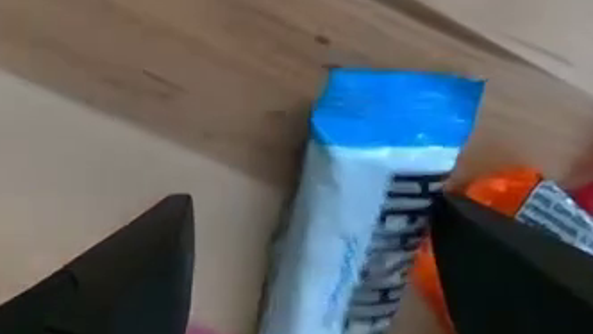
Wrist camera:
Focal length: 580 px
Estimate the distance from the camera to the orange sweet seen at (504,190). Round it.
Answer:
5 in
Need depth of the blue-and-white bar seen at (356,242) from the camera. Round it.
Answer:
4 in
The spot at (68,104) is how far from the camera? Round it.
Answer:
4 in
What's the distance to the spot at (509,75) from the camera position? Round it.
Answer:
4 in
i need the depth for the spot at (45,220)
Round it.
Answer:
4 in
How far into the scene is the spot at (141,49), counting from the camera? Round it.
Answer:
4 in
